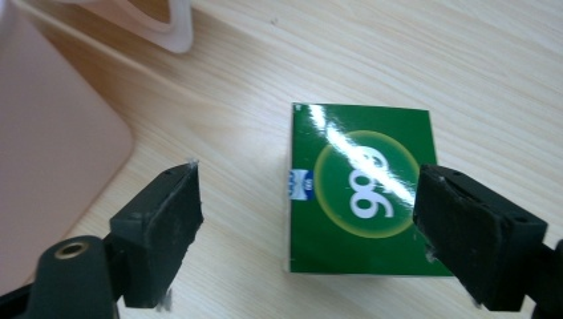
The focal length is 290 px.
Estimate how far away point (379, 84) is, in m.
0.250
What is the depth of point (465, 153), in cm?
23.0
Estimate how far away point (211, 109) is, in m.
0.237
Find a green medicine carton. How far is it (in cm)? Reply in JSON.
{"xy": [363, 146], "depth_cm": 14.7}
